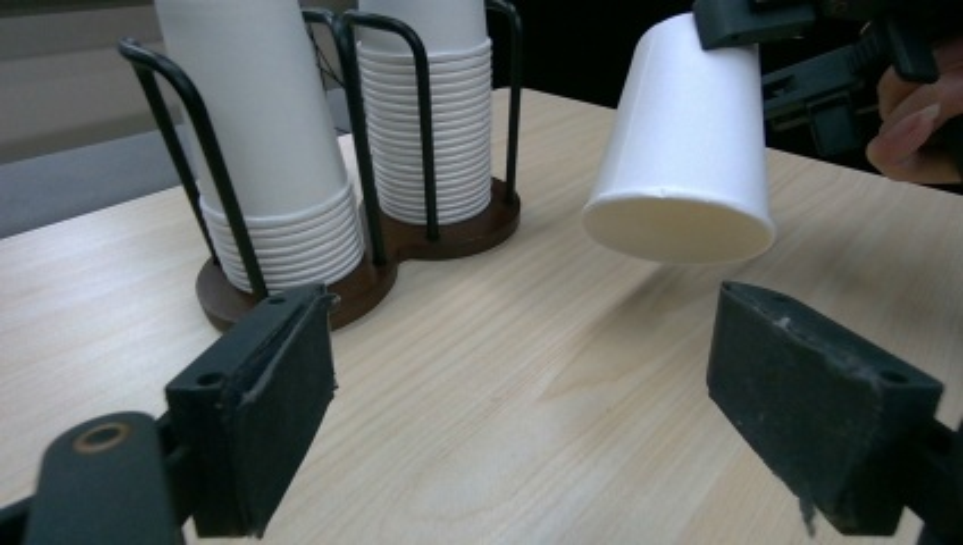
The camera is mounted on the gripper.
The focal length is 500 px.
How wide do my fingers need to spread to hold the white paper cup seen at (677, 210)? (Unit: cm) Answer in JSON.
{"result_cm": 6.1}
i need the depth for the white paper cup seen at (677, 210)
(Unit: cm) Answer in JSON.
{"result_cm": 18.6}
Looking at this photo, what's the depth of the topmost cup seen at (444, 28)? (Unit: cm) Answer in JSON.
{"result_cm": 24.7}
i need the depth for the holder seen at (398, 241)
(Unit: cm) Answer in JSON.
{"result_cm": 28.9}
